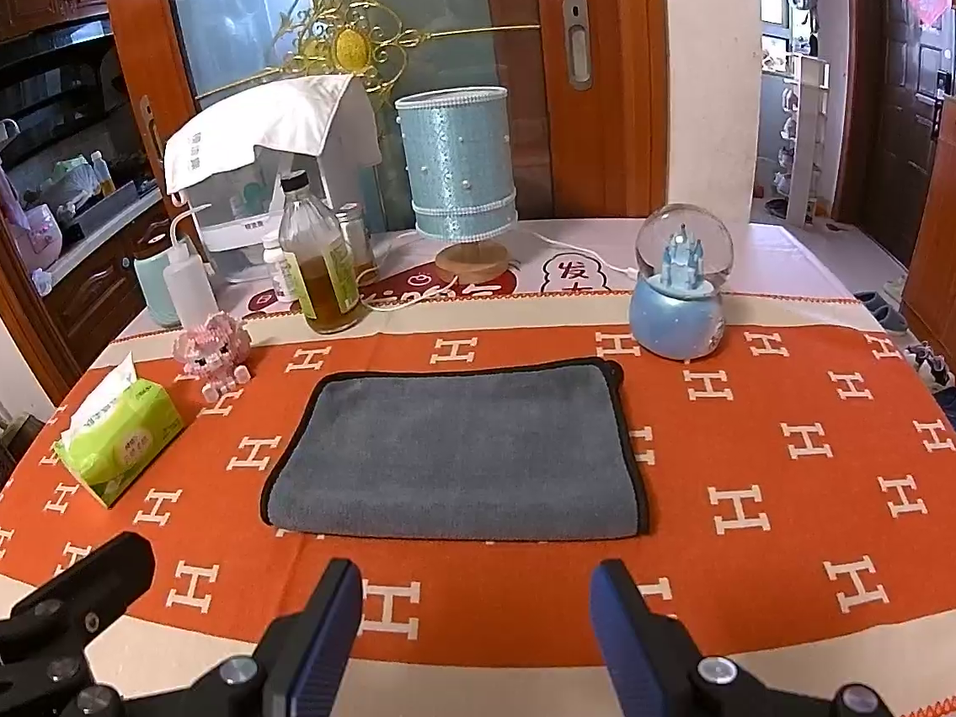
In image pixels, stepping by dx = x of the tissue pack minus x of the snow globe moves you which way, left or right?
Left
If your backpack had only a little room left, which would be easier to squeeze in: the grey towel at 508,453 or the snow globe?
The snow globe
If the snow globe tows the tissue pack behind it, which way is the pair heading in the image, right or left?
Right
If the camera can't move and both are equally far away, which of the grey towel at 508,453 or the snow globe would need a more telephoto setting to fill the picture?
The snow globe
To keep the pink toy in the shot while discarding one half, left or right, which half goes?
Right
